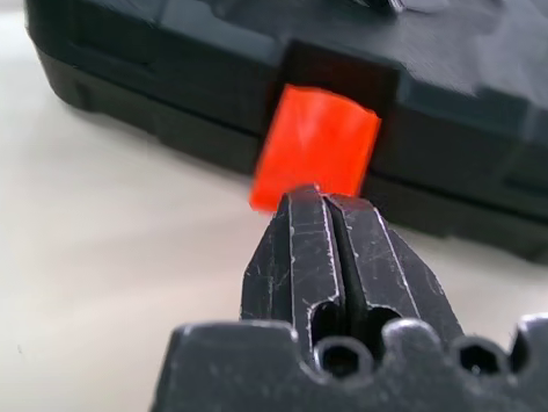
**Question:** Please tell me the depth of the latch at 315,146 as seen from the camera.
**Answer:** 13.1 cm.

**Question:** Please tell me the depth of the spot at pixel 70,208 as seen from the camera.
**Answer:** 16.2 cm.

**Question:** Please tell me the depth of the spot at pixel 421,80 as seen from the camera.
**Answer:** 13.4 cm.

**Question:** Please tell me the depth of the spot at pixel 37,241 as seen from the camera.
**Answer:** 15.2 cm.

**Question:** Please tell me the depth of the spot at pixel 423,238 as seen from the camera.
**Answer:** 17.3 cm.

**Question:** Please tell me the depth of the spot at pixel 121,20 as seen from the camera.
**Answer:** 14.8 cm.

